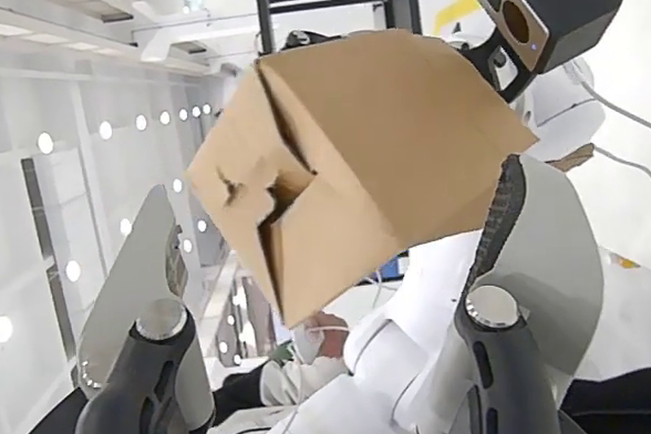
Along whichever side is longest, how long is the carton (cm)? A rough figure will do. around 14 cm
